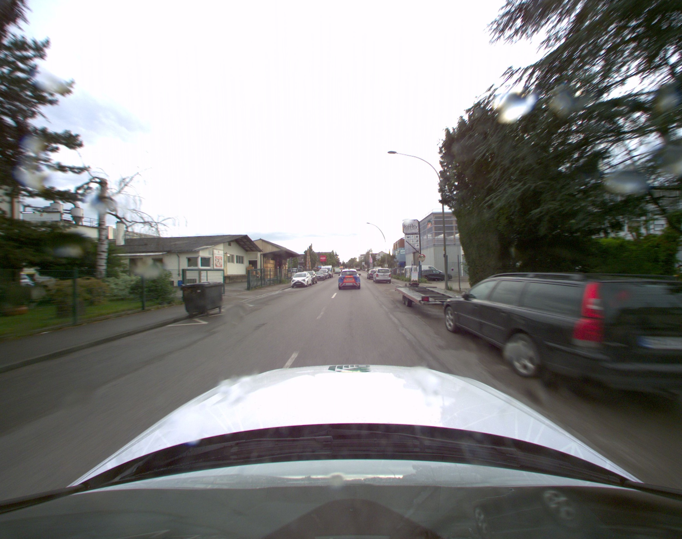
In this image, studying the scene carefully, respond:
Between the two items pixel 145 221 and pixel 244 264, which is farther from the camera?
pixel 244 264

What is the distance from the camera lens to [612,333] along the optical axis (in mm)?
2694

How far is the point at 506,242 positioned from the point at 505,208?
70.2 inches

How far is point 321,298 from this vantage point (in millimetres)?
13736

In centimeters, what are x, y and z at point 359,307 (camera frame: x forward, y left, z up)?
(995, -51, -153)

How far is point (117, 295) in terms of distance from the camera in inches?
493

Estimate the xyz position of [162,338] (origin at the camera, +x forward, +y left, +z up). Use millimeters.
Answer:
(6482, 4663, -1759)

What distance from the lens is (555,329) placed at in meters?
2.97

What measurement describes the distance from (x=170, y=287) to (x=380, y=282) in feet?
66.0

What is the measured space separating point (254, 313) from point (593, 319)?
9.67 metres

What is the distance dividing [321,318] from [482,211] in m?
8.20

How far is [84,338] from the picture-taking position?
248 inches

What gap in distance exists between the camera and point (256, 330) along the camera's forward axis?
6.82 metres

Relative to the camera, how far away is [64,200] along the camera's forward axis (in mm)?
11302

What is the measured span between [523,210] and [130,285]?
59.6 ft

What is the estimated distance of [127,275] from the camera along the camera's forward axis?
13044mm

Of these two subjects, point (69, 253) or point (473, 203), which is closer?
point (473, 203)

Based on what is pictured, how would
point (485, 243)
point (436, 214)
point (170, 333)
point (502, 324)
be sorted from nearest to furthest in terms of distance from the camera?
point (502, 324)
point (170, 333)
point (485, 243)
point (436, 214)

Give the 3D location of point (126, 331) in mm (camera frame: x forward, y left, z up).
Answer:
(7073, 6066, -1742)

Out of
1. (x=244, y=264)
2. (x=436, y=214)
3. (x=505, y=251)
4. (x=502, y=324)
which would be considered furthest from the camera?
(x=436, y=214)

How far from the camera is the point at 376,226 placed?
4734 centimetres

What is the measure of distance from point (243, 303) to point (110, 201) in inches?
278

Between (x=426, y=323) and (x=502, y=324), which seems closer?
(x=502, y=324)
